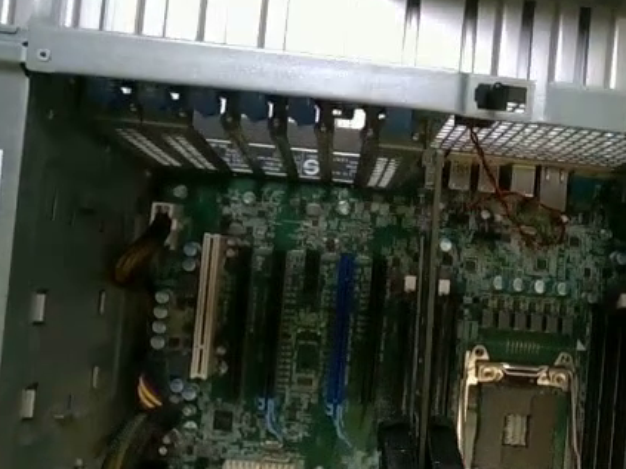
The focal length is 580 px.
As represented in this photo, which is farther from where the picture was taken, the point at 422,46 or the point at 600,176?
the point at 422,46

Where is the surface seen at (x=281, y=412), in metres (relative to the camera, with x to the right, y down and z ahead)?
(-0.019, 0.110, 0.356)

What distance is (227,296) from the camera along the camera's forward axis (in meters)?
0.362

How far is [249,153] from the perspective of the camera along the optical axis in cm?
30.8

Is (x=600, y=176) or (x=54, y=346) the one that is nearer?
(x=54, y=346)

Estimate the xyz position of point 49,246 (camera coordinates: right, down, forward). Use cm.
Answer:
(-10.7, 0.5, 24.9)

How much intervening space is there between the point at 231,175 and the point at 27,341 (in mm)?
167

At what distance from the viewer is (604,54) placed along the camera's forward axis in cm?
38.8

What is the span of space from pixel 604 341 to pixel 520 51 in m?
0.201

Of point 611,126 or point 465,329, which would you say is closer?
point 611,126

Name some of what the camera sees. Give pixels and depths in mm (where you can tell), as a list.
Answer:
- CPU socket [517, 414]: 349 mm
- ram [428, 298]

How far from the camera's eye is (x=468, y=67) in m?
0.389

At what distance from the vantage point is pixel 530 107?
0.710 ft

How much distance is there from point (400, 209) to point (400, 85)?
155mm

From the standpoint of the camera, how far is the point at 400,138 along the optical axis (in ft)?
0.847

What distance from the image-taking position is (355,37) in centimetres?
39.2

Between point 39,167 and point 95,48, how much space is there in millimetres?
52

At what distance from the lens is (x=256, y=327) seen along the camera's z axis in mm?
360
